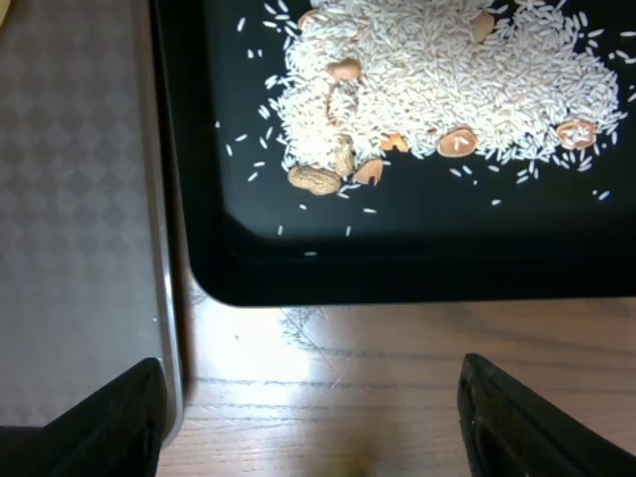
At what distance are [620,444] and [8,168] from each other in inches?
16.05

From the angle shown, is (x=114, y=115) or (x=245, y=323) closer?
(x=114, y=115)

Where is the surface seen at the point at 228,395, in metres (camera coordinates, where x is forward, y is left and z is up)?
(0.275, 0.058, -0.101)

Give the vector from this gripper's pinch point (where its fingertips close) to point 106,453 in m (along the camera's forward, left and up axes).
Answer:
(-0.024, 0.032, -0.002)

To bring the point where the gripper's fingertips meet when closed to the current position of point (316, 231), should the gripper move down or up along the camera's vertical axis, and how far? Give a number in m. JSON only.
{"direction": "up", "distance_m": 0.038}

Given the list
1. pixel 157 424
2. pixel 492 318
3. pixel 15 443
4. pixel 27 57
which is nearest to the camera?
pixel 157 424

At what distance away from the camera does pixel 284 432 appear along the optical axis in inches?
11.17

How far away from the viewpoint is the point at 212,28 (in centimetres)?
20.9

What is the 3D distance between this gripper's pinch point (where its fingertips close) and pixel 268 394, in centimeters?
19.4

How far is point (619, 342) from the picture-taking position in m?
0.26

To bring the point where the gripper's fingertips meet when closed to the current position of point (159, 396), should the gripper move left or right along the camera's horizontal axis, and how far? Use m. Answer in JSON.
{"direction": "left", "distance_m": 0.032}

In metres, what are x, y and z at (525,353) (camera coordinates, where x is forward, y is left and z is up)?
(0.264, -0.125, -0.069)

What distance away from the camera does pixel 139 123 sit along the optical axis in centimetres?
22.2

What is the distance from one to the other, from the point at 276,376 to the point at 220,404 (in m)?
0.04

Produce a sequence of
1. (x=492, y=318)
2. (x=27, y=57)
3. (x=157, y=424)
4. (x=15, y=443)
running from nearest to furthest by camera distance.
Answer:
(x=157, y=424)
(x=27, y=57)
(x=492, y=318)
(x=15, y=443)

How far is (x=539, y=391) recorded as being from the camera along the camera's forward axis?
0.891 ft

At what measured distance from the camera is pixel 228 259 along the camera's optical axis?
0.783 feet

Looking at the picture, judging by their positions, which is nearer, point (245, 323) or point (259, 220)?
point (259, 220)

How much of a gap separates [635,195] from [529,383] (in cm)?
12.5

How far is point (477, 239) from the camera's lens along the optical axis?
240mm

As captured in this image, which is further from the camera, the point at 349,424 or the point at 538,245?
the point at 349,424

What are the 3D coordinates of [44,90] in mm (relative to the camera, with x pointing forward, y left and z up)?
(218, 143, 77)

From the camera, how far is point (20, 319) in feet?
0.84

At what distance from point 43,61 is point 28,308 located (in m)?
0.14

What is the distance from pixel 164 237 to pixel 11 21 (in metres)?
0.13

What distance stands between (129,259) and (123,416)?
0.18 metres

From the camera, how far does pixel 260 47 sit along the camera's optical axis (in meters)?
0.21
